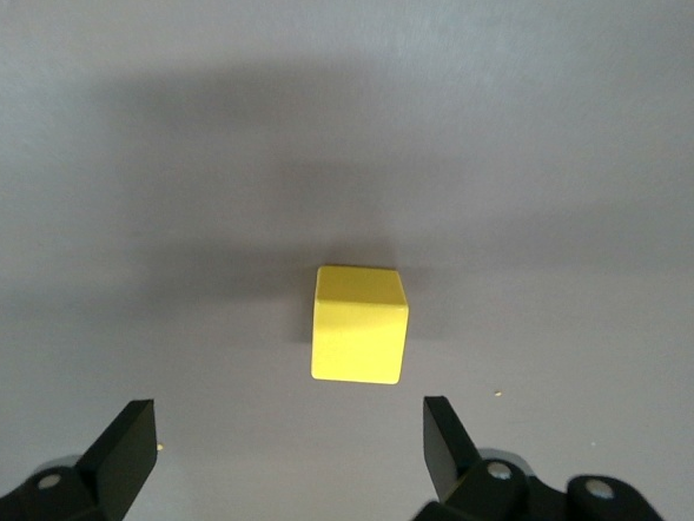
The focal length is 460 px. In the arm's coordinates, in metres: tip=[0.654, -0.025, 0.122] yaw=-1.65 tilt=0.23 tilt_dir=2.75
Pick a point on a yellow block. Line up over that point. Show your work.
Yellow block: pixel (359, 302)
Where the gripper would land: (311, 284)
Error right in the image ≈ 0.027 m
Error up in the image ≈ 0.000 m
Image right, in the arm's axes = (cos(yaw), sin(yaw)) = (cos(-1.65), sin(-1.65)) = (-0.079, -0.997)
Image up, in the arm's axes = (-sin(yaw), cos(yaw)) = (0.997, -0.079)
Move = error right · image right + error up · image up = 0.027 · (-0.079, -0.997) + 0.000 · (0.997, -0.079) = (-0.002, -0.027) m
Goal = tip + move = (0.654, -0.025) + (-0.002, -0.027) = (0.652, -0.052) m
Length of the move = √((-0.002)² + (-0.027)²) = 0.027 m
Lined up before the move (within 0.02 m)? 0.027 ≥ 0.02, so no
